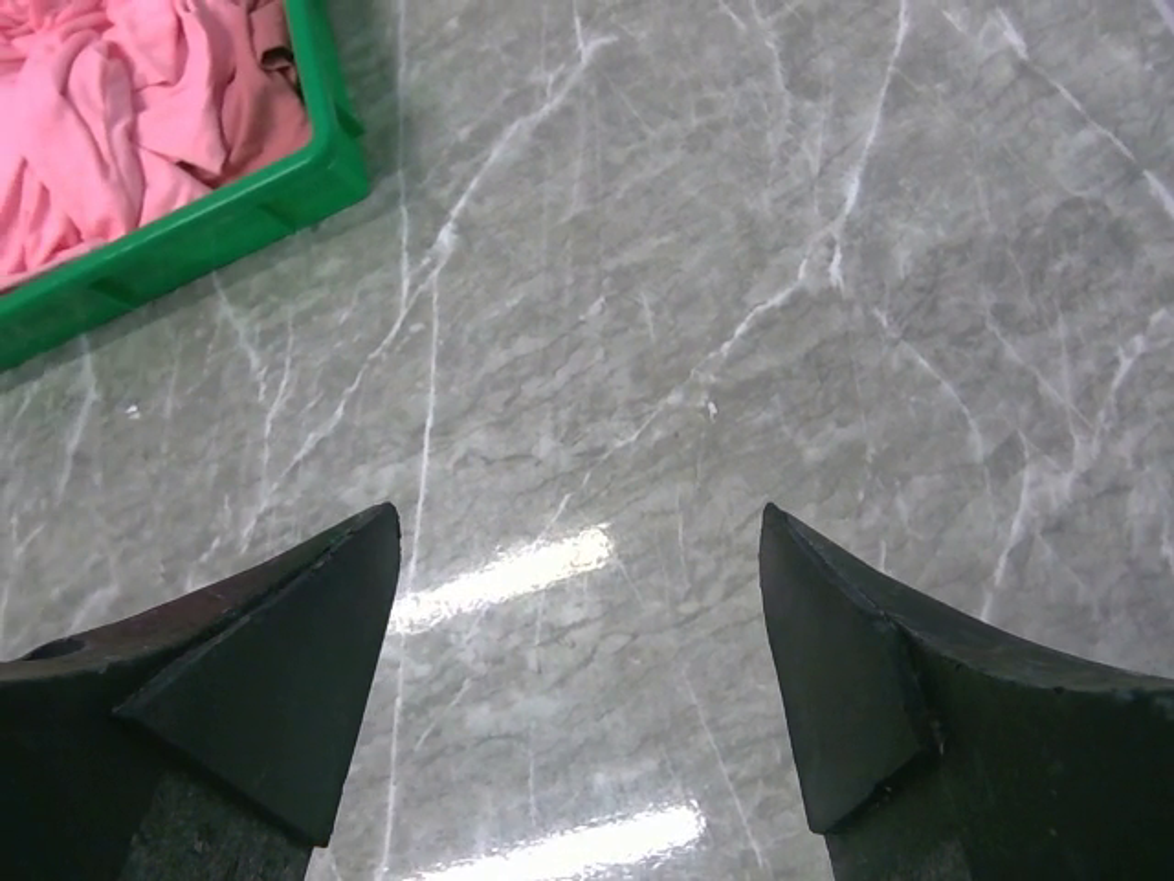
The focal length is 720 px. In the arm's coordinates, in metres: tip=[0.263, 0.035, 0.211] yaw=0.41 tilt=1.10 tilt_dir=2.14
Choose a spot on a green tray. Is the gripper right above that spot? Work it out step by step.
Green tray: pixel (316, 182)
Where the gripper would land: (721, 558)
Error right in the picture ≈ -0.214 m
Error up in the picture ≈ 0.208 m
Picture right, in the arm's axes = (cos(yaw), sin(yaw)) = (cos(0.41), sin(0.41)) = (0.917, 0.399)
Picture up, in the arm's axes = (-sin(yaw), cos(yaw)) = (-0.399, 0.917)
Move = error right × picture right + error up × picture up = -0.214 × (0.917, 0.399) + 0.208 × (-0.399, 0.917) = (-0.279, 0.105) m
New position = tip + move = (0.263, 0.035) + (-0.279, 0.105) = (-0.016, 0.140) m
Distance to move = √((-0.279)² + 0.105²) = 0.298 m
Lined up (within 0.02 m)? 0.298 ≥ 0.02, so no
